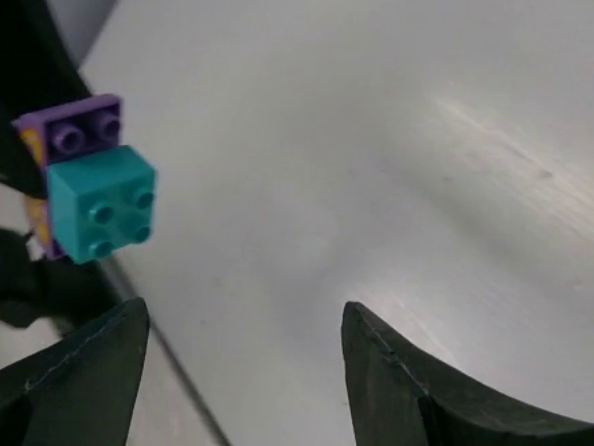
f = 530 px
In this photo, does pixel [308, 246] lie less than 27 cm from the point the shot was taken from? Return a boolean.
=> false
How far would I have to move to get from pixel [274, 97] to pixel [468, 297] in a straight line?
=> 24.8 cm
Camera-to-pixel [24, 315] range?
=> 49.3 cm
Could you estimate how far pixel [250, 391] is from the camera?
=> 44.1 cm
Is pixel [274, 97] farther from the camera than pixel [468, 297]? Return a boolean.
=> true
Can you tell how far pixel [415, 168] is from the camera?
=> 39.5 cm
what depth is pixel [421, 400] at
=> 7.8 cm
